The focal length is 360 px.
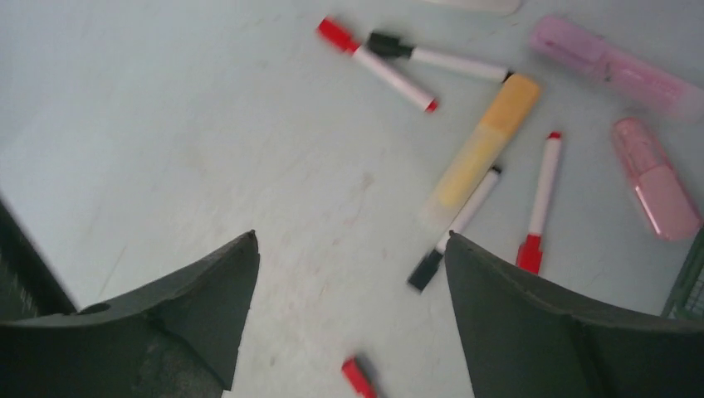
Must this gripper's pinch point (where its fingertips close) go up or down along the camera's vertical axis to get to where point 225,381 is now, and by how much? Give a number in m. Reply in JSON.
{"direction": "down", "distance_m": 0.037}

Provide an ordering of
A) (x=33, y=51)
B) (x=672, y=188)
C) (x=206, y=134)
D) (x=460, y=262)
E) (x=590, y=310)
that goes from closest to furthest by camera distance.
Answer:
(x=590, y=310) → (x=460, y=262) → (x=672, y=188) → (x=206, y=134) → (x=33, y=51)

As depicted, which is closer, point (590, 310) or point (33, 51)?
point (590, 310)

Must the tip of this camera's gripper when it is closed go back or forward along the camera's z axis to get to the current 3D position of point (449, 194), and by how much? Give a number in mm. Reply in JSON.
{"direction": "forward", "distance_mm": 106}

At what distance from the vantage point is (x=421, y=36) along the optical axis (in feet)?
0.857

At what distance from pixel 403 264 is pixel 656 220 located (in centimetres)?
16.8

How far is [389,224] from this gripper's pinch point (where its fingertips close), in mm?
121

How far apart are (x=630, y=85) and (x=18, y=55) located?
0.488 meters

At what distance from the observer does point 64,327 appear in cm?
5.2

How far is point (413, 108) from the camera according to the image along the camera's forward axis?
0.863 ft

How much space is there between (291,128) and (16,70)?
26.1 centimetres

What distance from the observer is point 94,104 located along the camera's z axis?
304 mm

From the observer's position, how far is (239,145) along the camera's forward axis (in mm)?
284

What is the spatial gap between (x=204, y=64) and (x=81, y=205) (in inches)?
6.46

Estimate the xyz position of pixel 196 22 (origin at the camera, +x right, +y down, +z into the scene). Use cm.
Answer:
(-12.9, -14.3, 28.8)

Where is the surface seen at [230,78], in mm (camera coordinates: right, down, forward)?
(-99, -96, 284)

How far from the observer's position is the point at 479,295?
106mm

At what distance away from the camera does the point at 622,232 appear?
0.799 ft

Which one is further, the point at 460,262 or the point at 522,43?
the point at 522,43

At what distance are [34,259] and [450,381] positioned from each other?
0.371 meters

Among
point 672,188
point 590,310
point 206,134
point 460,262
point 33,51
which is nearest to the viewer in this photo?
point 590,310

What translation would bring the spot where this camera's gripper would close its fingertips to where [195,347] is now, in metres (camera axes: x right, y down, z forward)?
(-0.037, 0.019, -0.064)

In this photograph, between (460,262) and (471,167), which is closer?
(460,262)

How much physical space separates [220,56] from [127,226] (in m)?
0.163

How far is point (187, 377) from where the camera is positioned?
0.082m

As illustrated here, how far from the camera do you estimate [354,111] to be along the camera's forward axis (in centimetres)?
27.0

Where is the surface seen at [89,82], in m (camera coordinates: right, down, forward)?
(-0.228, -0.100, 0.304)
